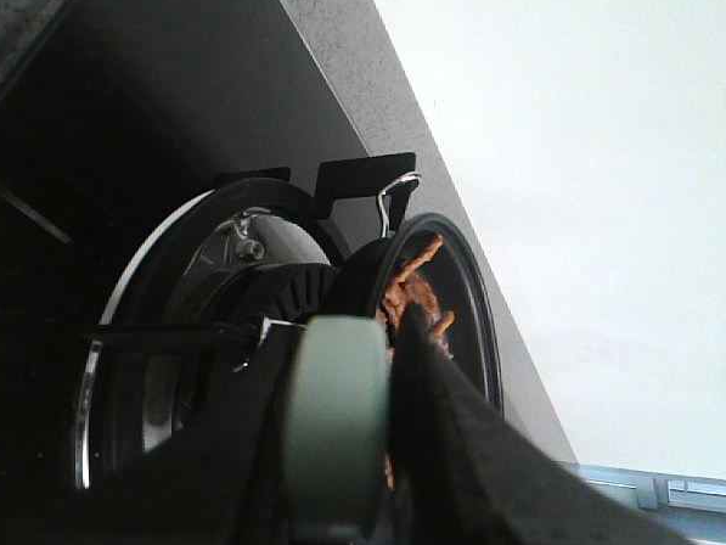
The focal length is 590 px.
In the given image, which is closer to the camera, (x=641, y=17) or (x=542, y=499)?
(x=542, y=499)

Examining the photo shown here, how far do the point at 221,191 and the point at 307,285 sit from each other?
0.049 meters

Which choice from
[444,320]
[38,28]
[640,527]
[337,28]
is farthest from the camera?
[337,28]

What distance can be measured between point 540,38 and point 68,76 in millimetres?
299

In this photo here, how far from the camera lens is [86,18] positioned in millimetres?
188

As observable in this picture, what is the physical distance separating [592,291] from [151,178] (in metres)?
0.529

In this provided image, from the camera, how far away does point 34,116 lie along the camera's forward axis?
17.2 centimetres

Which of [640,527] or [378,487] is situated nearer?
[640,527]

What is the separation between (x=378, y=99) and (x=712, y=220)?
303mm

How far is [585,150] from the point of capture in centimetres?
45.7

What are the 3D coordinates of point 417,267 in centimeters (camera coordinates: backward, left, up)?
(-25.0, -2.3, 0.2)

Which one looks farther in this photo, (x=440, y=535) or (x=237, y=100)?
(x=237, y=100)

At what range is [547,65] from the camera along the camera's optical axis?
1.301ft

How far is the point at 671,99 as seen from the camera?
0.398 m

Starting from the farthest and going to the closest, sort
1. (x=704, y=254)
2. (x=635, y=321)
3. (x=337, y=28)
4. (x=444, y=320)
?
(x=635, y=321) → (x=704, y=254) → (x=337, y=28) → (x=444, y=320)

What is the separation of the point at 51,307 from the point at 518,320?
0.624 metres

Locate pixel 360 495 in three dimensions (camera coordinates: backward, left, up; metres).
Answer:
(-0.091, 0.000, -0.033)

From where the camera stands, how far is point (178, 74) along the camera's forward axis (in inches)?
8.85

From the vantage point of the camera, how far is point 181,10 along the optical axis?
0.227 metres

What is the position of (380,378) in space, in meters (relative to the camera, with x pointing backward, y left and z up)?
(-0.097, -0.003, -0.017)

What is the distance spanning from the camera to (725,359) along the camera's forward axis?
2.262 ft

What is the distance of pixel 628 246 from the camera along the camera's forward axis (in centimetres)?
55.0
